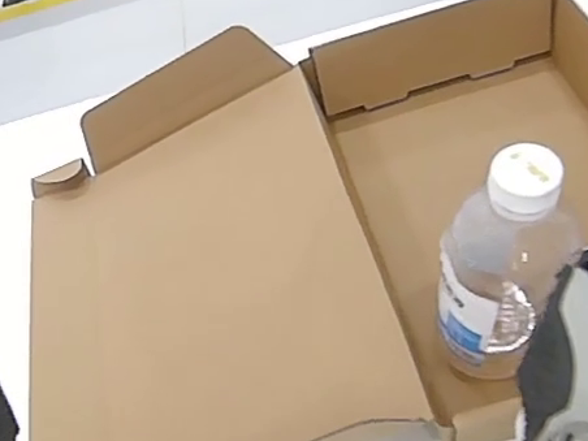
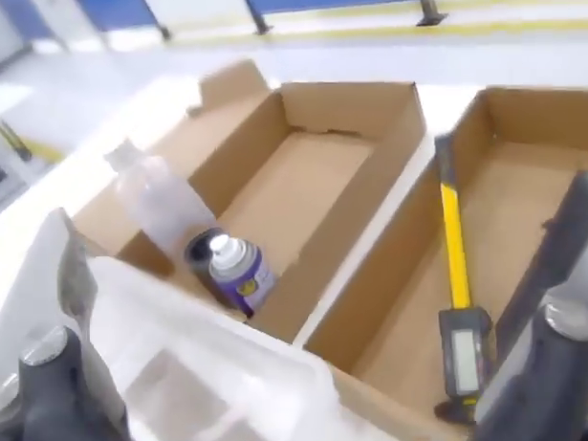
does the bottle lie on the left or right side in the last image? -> Left.
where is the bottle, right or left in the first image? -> Right.
